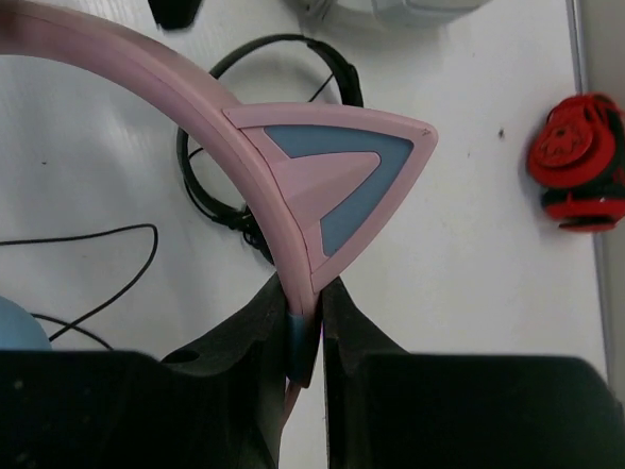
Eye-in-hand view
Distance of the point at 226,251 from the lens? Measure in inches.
14.0 in
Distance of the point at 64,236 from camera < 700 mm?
yep
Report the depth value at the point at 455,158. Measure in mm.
449 mm
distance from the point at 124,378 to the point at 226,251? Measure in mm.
327 mm
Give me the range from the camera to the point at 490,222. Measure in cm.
48.3 cm
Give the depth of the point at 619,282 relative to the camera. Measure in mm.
609 mm
